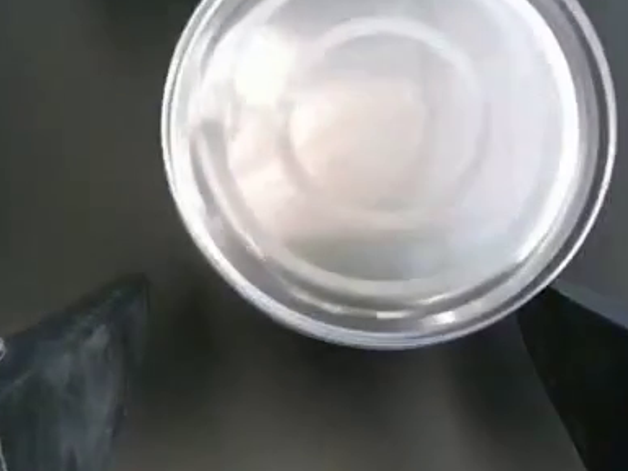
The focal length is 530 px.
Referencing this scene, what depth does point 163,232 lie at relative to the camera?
0.128 m

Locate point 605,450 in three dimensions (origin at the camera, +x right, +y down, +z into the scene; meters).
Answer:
(0.046, 0.034, 0.086)

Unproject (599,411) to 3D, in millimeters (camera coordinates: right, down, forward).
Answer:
(45, 28, 86)

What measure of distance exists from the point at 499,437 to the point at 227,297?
2.78 inches

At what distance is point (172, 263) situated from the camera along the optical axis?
128 millimetres

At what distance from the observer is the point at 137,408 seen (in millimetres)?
125

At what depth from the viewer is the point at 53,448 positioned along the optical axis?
0.072 m

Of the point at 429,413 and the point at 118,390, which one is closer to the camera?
the point at 118,390

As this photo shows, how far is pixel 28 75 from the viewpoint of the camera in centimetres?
13.2

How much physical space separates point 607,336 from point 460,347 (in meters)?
0.044

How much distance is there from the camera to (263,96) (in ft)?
0.341

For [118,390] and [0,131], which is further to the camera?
[0,131]

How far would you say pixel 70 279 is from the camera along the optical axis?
128mm

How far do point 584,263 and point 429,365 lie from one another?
0.145 ft

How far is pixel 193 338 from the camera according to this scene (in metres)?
0.126

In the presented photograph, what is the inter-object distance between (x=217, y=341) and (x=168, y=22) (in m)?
0.081

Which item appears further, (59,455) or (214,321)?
(214,321)

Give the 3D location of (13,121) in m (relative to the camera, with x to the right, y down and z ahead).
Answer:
(-0.077, -0.029, 0.132)

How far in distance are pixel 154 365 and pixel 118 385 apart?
0.114 feet

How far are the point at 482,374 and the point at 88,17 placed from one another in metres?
0.132

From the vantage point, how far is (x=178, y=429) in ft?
0.413
